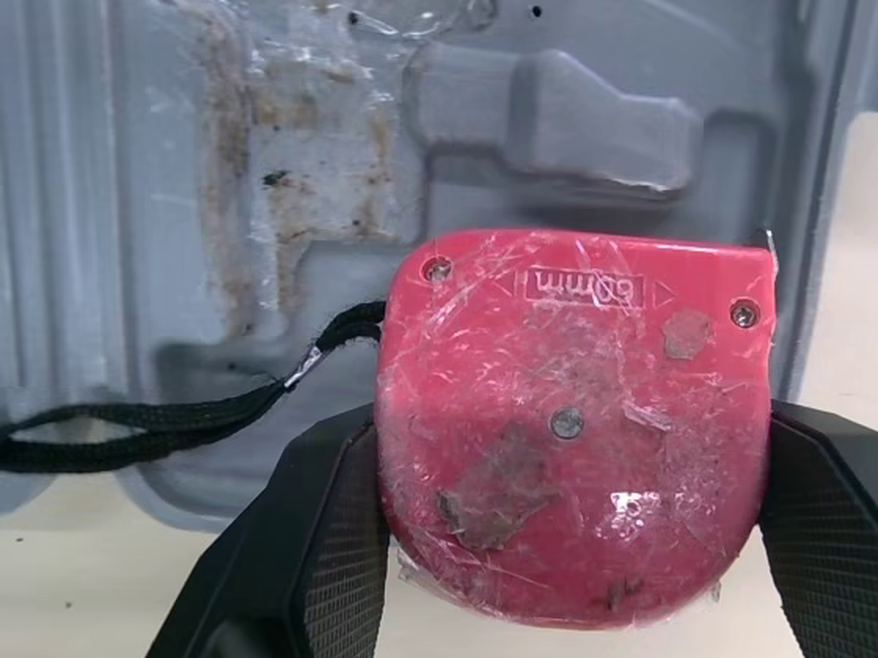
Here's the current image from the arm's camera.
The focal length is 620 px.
Tell me how wide the red tape measure is. Answer: 55 mm
